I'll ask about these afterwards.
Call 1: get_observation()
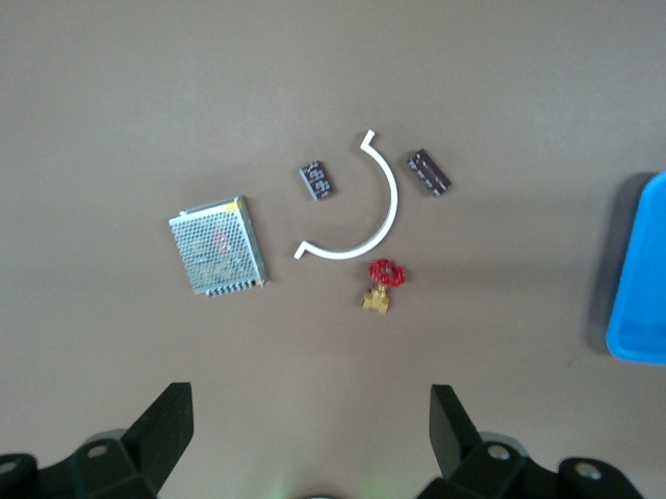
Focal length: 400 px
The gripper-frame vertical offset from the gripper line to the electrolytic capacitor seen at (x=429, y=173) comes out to 14 cm up.
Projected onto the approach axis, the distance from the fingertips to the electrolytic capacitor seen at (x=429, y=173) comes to 37 cm.
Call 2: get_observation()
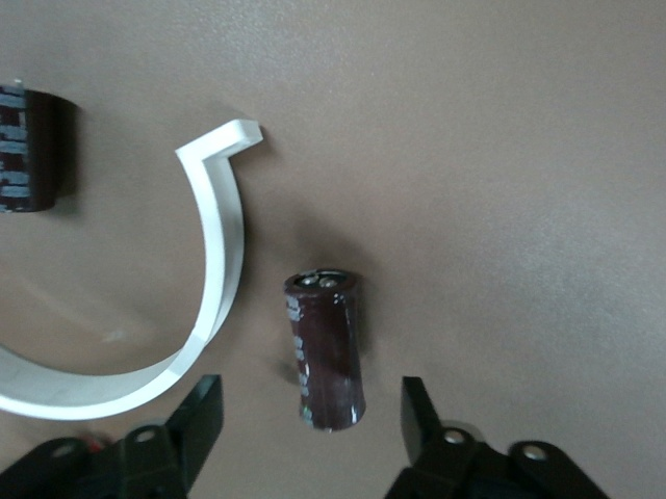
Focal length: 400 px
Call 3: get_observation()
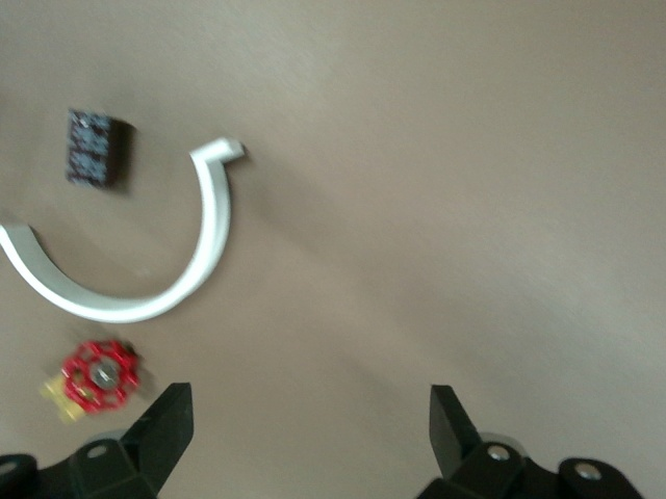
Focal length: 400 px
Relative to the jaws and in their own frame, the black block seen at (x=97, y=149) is 14 cm left, 12 cm up and 10 cm forward.
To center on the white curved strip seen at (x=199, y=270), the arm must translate left.
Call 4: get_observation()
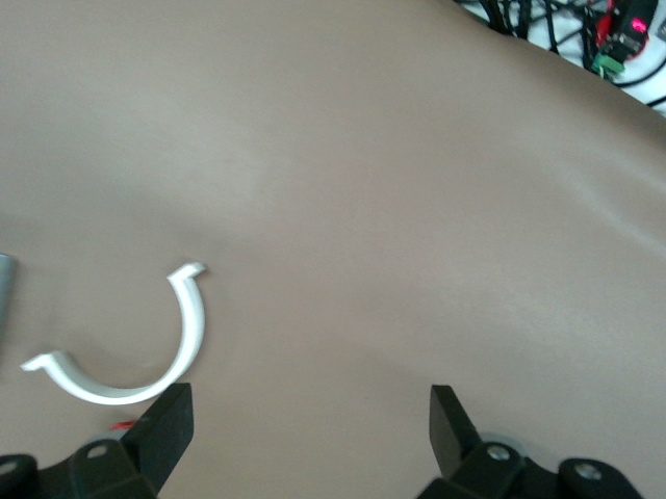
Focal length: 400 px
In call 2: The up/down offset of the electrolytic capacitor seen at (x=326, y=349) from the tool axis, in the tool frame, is 3 cm up.
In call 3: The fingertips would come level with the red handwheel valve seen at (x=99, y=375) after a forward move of 11 cm.
